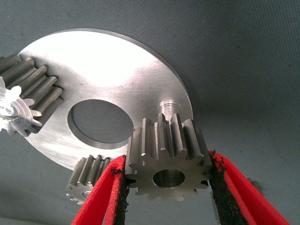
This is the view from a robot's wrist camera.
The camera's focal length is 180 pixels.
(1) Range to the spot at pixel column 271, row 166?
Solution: 16.9 cm.
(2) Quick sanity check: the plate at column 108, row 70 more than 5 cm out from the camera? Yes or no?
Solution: Yes.
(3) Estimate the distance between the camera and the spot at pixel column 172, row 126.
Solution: 8.5 cm.
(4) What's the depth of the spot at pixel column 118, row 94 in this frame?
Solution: 12.0 cm.
